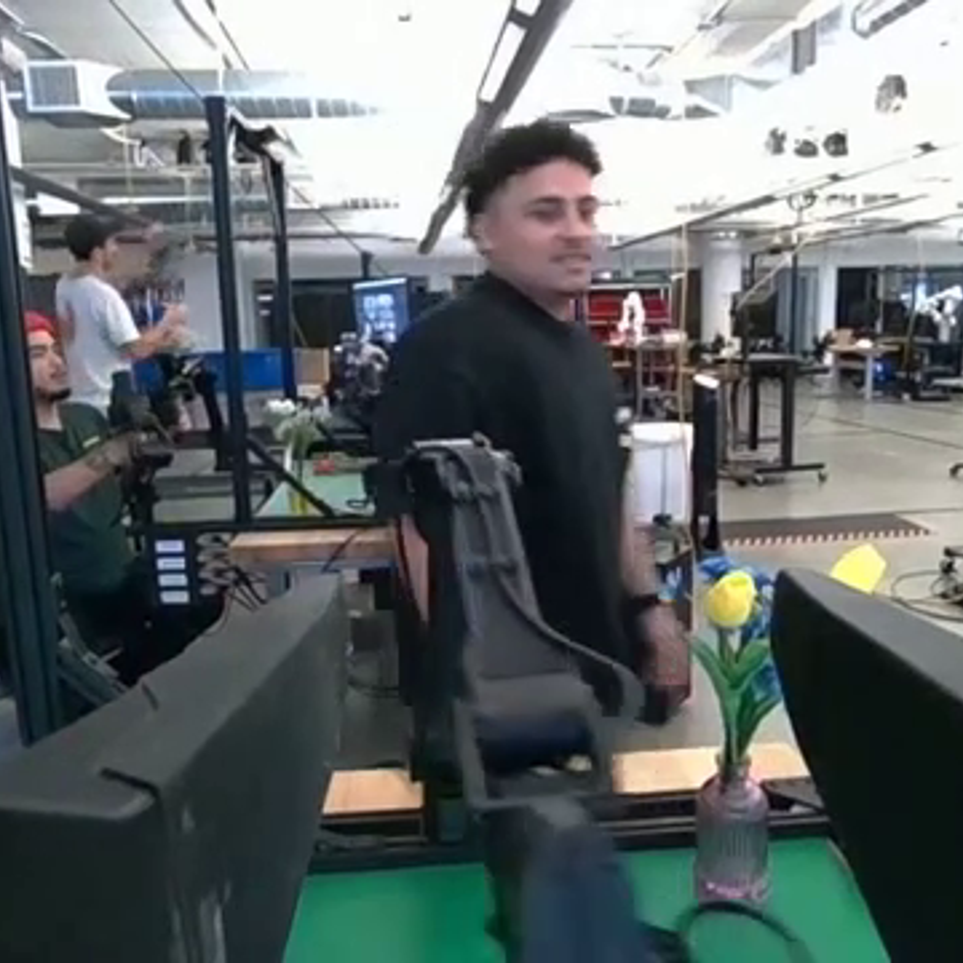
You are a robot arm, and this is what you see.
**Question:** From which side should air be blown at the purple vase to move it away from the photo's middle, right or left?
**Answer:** left

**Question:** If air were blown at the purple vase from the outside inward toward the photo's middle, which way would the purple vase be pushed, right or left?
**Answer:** left

